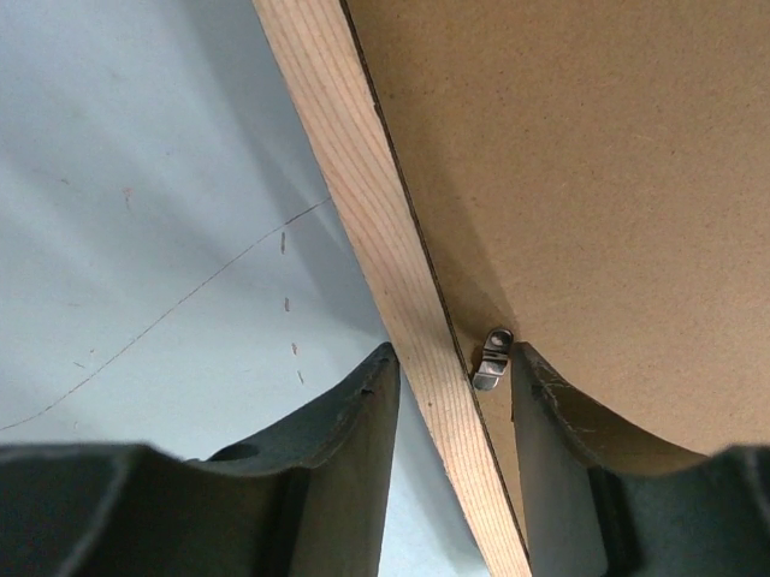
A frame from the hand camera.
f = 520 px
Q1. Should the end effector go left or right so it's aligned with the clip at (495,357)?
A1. right

